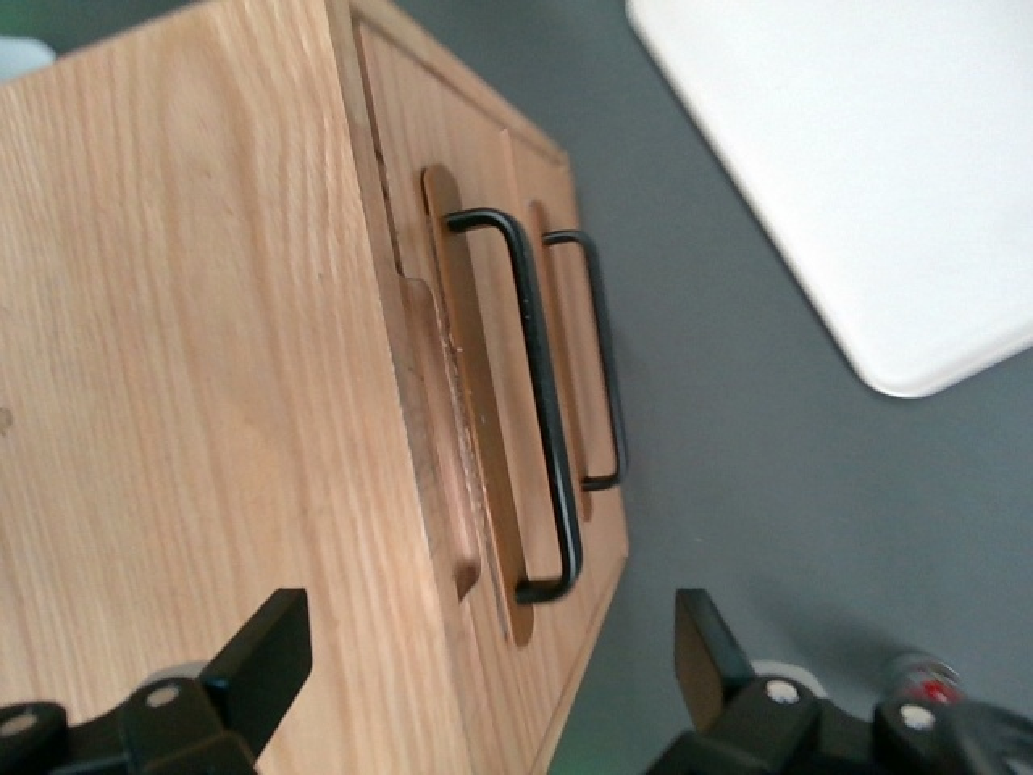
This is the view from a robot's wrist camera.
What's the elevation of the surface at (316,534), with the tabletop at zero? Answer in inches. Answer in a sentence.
It's 13 inches up.
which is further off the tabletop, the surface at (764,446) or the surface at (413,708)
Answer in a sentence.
It's the surface at (413,708).
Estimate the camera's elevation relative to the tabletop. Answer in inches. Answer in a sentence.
The camera is at 20 inches.
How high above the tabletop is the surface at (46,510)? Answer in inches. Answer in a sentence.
It's 13 inches up.
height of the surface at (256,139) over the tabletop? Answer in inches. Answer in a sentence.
It's 13 inches up.
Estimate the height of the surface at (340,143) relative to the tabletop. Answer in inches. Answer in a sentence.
It's 13 inches up.
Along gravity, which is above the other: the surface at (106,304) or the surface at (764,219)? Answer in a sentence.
The surface at (106,304) is higher.
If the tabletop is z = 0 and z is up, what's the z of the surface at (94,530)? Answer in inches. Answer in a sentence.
Its height is 13 inches.
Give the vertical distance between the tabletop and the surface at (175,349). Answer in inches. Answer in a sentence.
It's 13 inches up.
